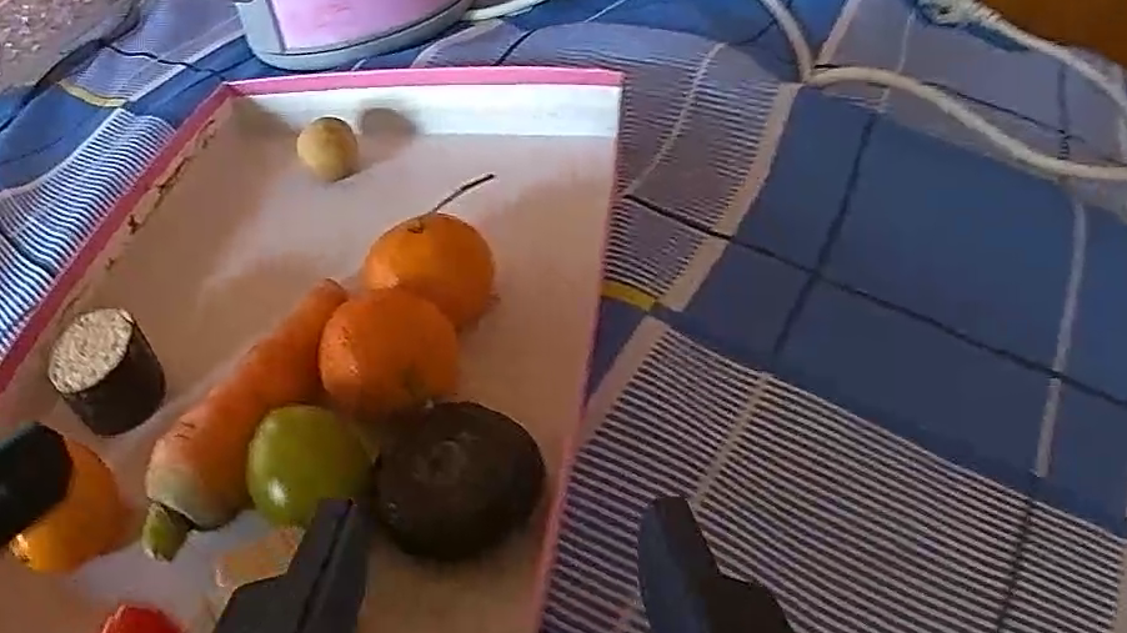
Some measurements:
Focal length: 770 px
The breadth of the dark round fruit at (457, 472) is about 0.04 meters.
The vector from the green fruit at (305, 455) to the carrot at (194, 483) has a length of 0.03 meters.
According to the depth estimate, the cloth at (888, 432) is 0.20 meters from the camera.
